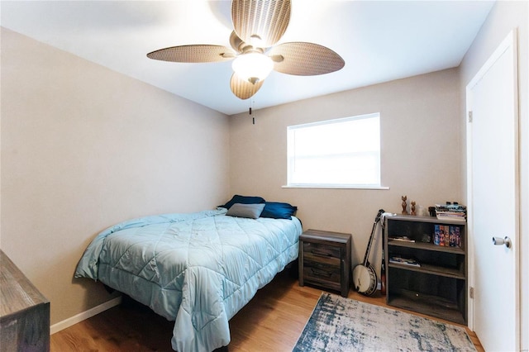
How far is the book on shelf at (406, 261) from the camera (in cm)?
222.9
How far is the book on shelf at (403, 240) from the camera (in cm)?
227.1
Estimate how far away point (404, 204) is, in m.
2.382
